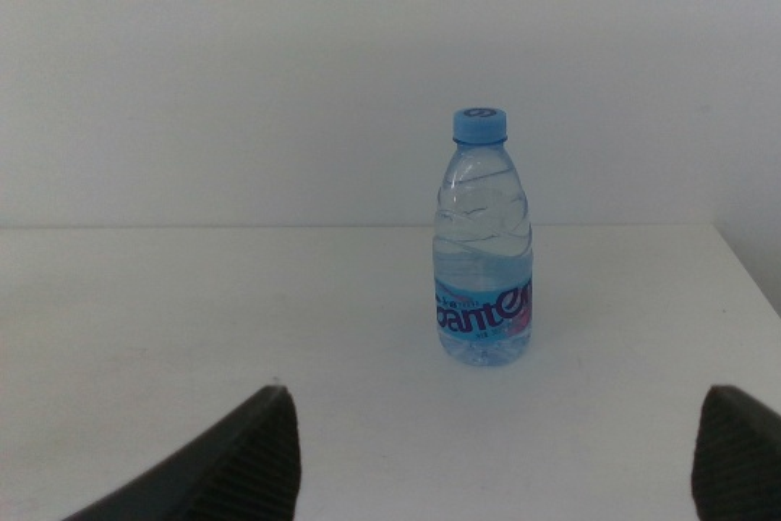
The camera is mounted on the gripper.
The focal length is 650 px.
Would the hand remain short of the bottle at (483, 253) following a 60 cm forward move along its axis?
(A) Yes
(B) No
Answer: (B) No
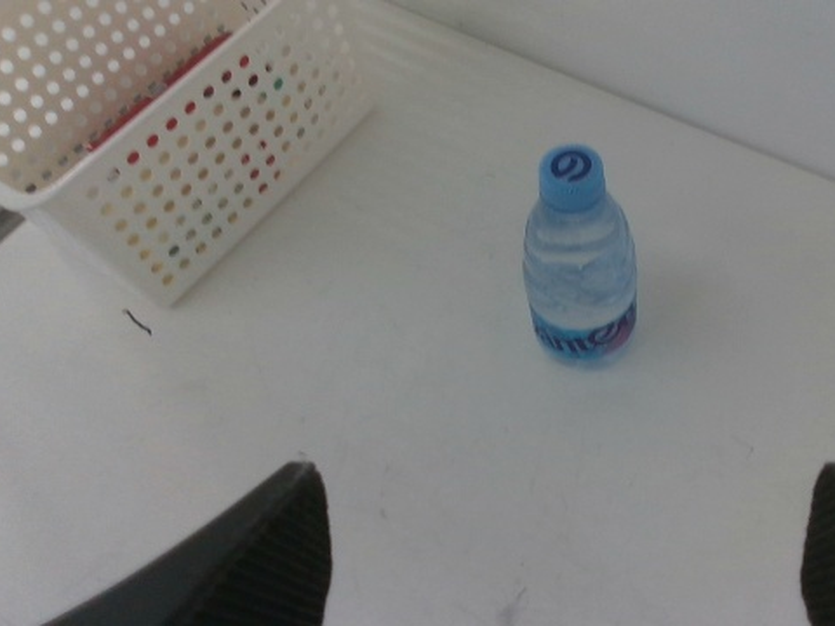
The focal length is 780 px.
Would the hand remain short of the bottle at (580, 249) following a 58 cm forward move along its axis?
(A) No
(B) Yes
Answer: (A) No
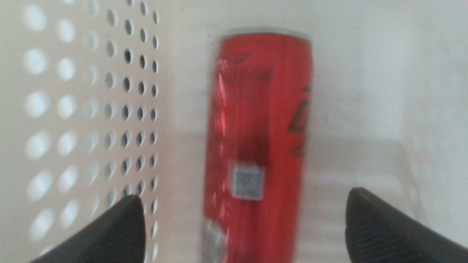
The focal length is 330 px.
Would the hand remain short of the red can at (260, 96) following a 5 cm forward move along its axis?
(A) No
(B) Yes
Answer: (B) Yes
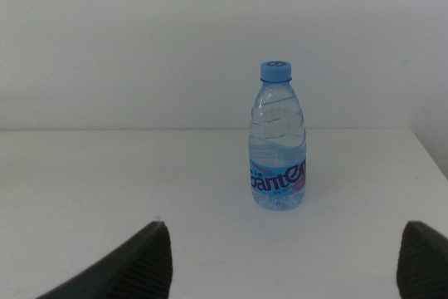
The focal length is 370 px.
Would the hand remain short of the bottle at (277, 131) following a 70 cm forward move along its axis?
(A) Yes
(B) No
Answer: (B) No
